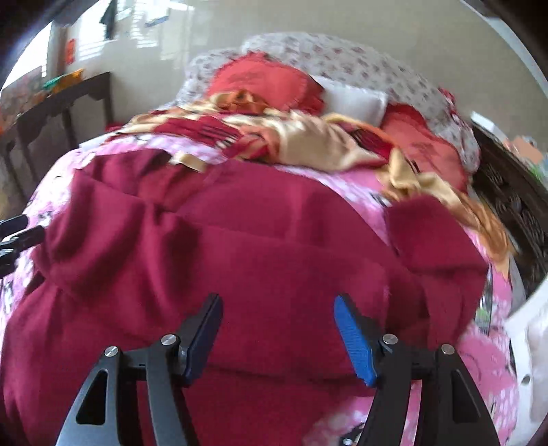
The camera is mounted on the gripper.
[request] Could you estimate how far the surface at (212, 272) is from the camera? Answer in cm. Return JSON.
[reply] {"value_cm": 15.4}
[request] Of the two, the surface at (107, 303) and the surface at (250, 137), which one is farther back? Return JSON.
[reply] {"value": "surface at (250, 137)"}
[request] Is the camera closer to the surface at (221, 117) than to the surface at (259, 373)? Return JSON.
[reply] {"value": false}
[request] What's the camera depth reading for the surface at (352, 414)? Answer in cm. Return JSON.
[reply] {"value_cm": 11.8}
